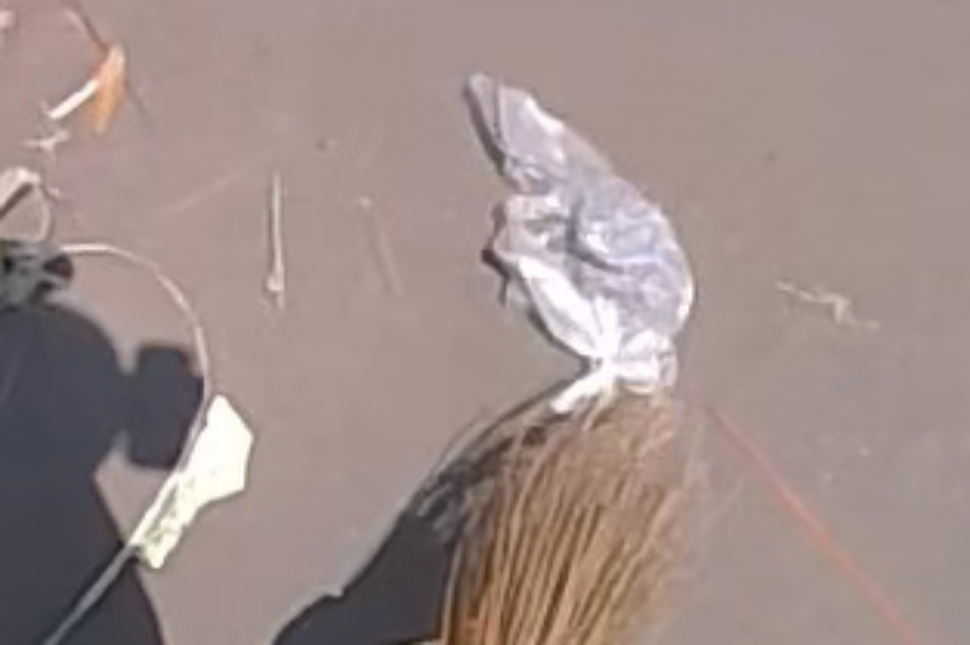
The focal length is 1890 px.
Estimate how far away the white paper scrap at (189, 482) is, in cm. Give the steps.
Edge pixels: (237, 410), (145, 568)
Physical span: about 14.7 cm
Apparent span = sqrt((237 - 145)^2 + (568 - 410)^2) = 183 px
Depth = focal length * physical span / apparent span = 1890 * 14.7 / 183 = 151.8 cm
